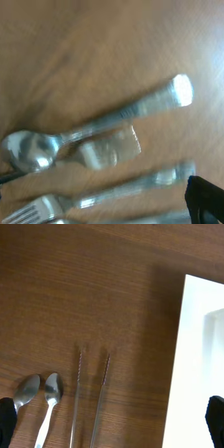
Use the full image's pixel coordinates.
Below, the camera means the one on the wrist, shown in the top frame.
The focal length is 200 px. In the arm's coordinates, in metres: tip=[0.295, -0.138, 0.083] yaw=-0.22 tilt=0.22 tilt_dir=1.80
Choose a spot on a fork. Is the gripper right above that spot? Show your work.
Fork: pixel (98, 198)
Spot straight below the gripper: (100, 125)
Offset right in the image ≈ 0.000 m
Offset up in the image ≈ -0.077 m
Image right, in the arm's axes = (cos(yaw), sin(yaw)) = (cos(-0.22), sin(-0.22)) = (0.976, -0.218)
Image up, in the arm's axes = (-sin(yaw), cos(yaw)) = (0.218, 0.976)
Move = offset right × image right + offset up × image up = 0.000 × (0.976, -0.218) + (-0.077) × (0.218, 0.976) = (-0.017, -0.075) m
New position = tip + move = (0.295, -0.138) + (-0.017, -0.075) = (0.278, -0.213) m
Length of the move = √((-0.017)² + (-0.075)²) = 0.077 m
Lined up (within 0.02 m)? 0.077 ≥ 0.02, so no
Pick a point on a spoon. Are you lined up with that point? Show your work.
Spoon: pixel (27, 150)
Spot straight below the gripper: (100, 125)
Offset right in the image ≈ -0.072 m
Offset up in the image ≈ -0.027 m
Image right, in the arm's axes = (cos(yaw), sin(yaw)) = (cos(-0.22), sin(-0.22)) = (0.976, -0.218)
Image up, in the arm's axes = (-sin(yaw), cos(yaw)) = (0.218, 0.976)
Move = offset right × image right + offset up × image up = -0.072 × (0.976, -0.218) + (-0.027) × (0.218, 0.976) = (-0.076, -0.011) m
New position = tip + move = (0.295, -0.138) + (-0.076, -0.011) = (0.219, -0.149) m
Length of the move = √((-0.076)² + (-0.011)²) = 0.077 m
Lined up (within 0.02 m)? 0.077 ≥ 0.02, so no
